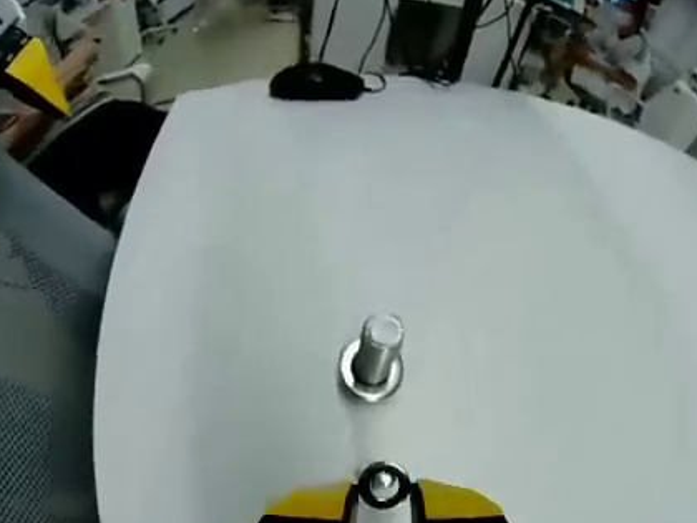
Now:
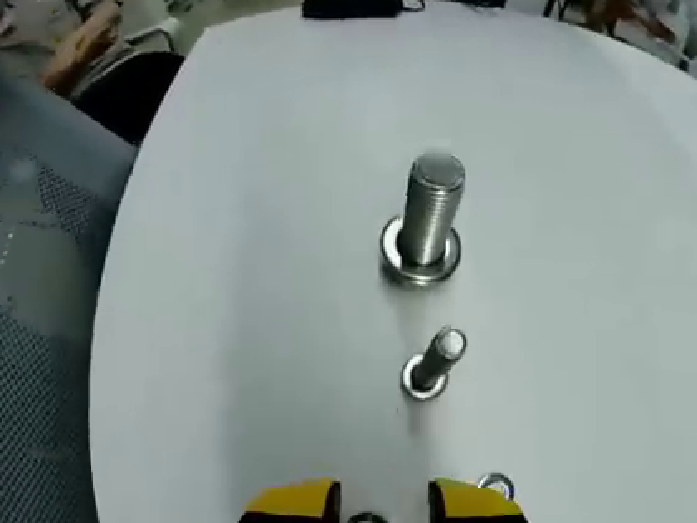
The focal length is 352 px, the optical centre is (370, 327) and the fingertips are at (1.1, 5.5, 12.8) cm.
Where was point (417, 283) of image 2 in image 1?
[368, 400]
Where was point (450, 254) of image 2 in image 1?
[396, 373]
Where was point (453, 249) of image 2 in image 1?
[398, 369]
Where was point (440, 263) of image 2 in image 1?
[388, 381]
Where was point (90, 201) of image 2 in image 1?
[76, 289]
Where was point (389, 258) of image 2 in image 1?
[344, 378]
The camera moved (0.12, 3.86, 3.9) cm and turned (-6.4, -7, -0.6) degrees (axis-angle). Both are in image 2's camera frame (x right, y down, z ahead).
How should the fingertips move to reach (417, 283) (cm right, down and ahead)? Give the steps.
Same point in image 1: (368, 400)
Lens distortion: small
Without the rotation = (368, 400) rotated by (6.4, 7, 0.6) degrees = (410, 360)
Disparity in y = 360 − 283 = 77 px
Pixels from centre = 360 − 327 = 33 px
Depth = (focal length × move down − pixels from centre × move ahead) ÷ disparity = (352 × 3.86 − 33 × 3.9) ÷ 77 = (1358.72 − 128.7) ÷ 77 = 1230.02 ÷ 77 = 16.0 cm
Right of the camera = (x − centre x) × depth ÷ focal length = (417 − 370) × 16.0 ÷ 352 = 2.1 cm
Down from the camera = (y − centre y) × depth ÷ focal length = (283 − 327) × 16.0 ÷ 352 = -2.0 cm
Offset = (right, down, depth) − fingertips = (2.1, -2.0, 16.0) − (1.1, 5.5, 12.8) = (1.0, -7.5, 3.2) cm
Between the fingers? no
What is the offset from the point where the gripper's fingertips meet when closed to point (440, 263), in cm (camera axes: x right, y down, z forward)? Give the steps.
Same point in image 1: (388, 381)
Lens distortion: small
Without the rotation = (388, 381) rotated by (6.4, 7, 0.6) degrees = (431, 342)
Disparity in y = 342 − 263 = 79 px
Pixels from centre = 342 − 327 = 15 px
Depth = (focal length × move down − pixels from centre × move ahead) ÷ disparity = (352 × 3.86 − 15 × 3.9) ÷ 79 = (1358.72 − 58.5) ÷ 79 = 1300.22 ÷ 79 = 16.5 cm
Right of the camera ≈ 3.4 cm
Down from the camera ≈ -3.1 cm
Offset = (right, down, depth) − fingertips = (3.4, -3.1, 16.5) − (1.1, 5.5, 12.8) = (2.3, -8.6, 3.7) cm
Between the fingers? no
